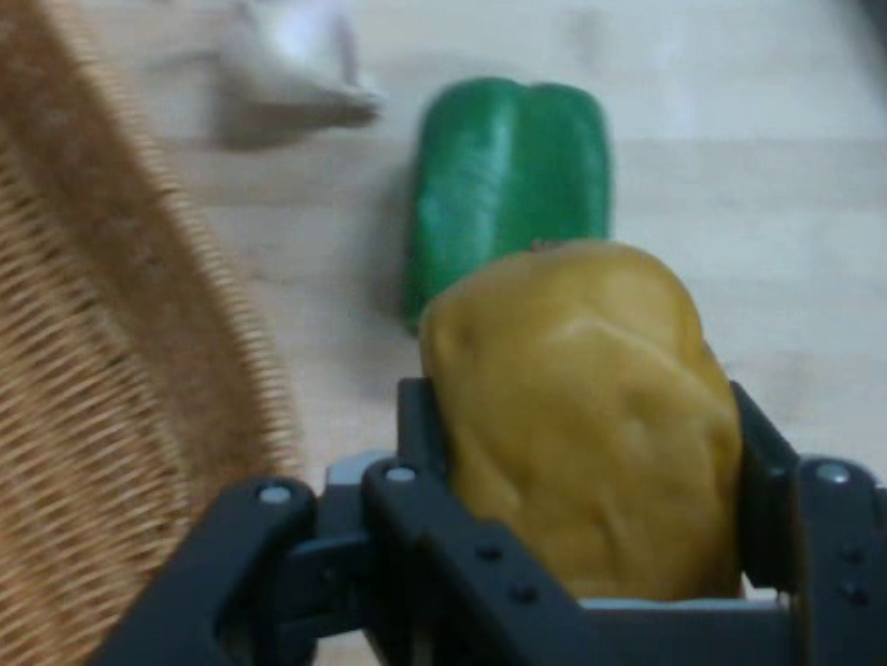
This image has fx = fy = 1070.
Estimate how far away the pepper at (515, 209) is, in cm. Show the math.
Actual size ~ 5.9 cm
Endpoints: (411, 201), (612, 217)
Size in pixels = sqrt((612 - 411)**2 + (217 - 201)**2) = 202 px
Distance = focal length * actual size / size in pixels = 1070 * 5.9 / 202 = 31.3 cm
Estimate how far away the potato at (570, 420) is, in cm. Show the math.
Actual size ~ 4.2 cm
Endpoints: (443, 420), (739, 420)
Size in pixels = 739 - 443 = 296 px
Distance = focal length * actual size / size in pixels = 1070 * 4.2 / 296 = 15.2 cm
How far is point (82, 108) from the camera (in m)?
0.313
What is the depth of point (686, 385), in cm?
15.2
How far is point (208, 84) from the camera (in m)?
0.376
